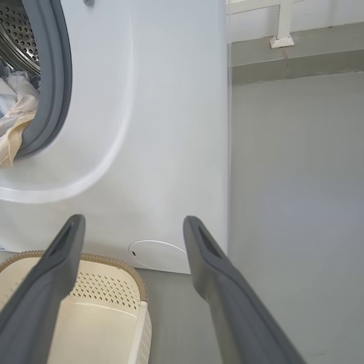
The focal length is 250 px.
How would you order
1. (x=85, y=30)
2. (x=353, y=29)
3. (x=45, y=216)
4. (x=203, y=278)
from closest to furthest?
1. (x=203, y=278)
2. (x=85, y=30)
3. (x=45, y=216)
4. (x=353, y=29)

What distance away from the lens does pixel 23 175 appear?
12.79 inches

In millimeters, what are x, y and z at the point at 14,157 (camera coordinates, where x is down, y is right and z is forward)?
(-33, -229, 301)

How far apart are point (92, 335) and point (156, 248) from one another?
19.4cm

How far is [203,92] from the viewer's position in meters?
0.20

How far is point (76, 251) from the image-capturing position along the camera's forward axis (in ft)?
0.26

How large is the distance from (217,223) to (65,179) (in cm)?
20.9

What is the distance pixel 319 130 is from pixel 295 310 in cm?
45.7

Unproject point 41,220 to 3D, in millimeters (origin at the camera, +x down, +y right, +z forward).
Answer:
(66, -235, 378)

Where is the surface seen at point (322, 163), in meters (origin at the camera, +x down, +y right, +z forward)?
(-0.040, 0.300, 0.606)

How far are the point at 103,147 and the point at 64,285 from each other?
8.50 inches

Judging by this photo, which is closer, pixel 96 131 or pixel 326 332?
pixel 96 131

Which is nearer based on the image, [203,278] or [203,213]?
[203,278]

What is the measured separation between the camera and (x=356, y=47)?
820 mm

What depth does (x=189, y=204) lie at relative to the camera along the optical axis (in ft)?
0.98

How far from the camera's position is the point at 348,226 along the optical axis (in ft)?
1.61

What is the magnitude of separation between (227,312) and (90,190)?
0.27 m

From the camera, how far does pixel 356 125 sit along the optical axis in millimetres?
684

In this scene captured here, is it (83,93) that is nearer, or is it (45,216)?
(83,93)

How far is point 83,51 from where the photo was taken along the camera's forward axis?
7.85 inches

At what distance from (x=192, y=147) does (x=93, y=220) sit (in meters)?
0.20

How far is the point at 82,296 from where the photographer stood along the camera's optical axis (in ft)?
1.38

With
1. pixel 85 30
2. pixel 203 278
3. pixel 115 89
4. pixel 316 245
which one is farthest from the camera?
pixel 316 245
